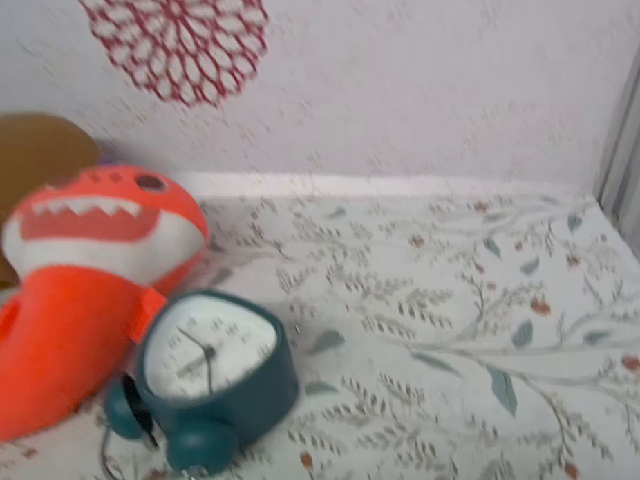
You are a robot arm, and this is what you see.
[request] Depth to the clock at 211,386, please.
[A] 55.0cm
[B] 26.5cm
[C] 38.2cm
[D] 18.3cm
[reply] [B]
[request] Jaw opening for the clock at 211,386?
[A] 4.0cm
[B] 9.2cm
[C] 6.0cm
[D] 13.9cm
[reply] [B]
